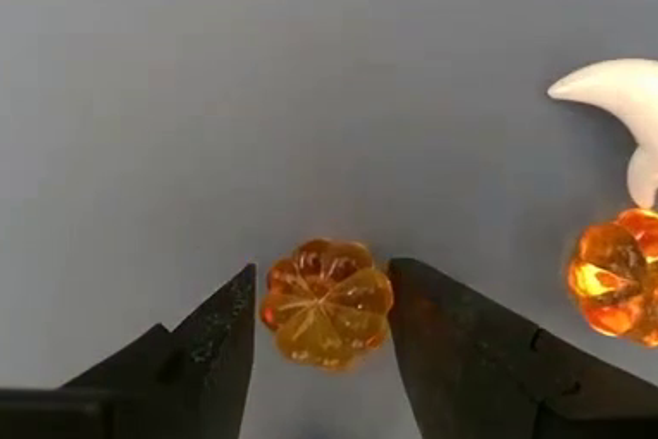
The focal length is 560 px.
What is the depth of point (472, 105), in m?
0.102
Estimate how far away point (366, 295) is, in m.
0.099
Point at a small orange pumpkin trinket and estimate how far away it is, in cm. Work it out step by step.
Location: (329, 298)
Edges: (318, 366), (335, 241)
Size in the image = sqrt((335 - 318)^2 + (366 - 241)^2) = 126 px
True size: about 2.2 cm
Depth = focal length * true size / size in the image = 560 * 2.2 / 126 = 9.8 cm
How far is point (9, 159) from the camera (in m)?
0.112
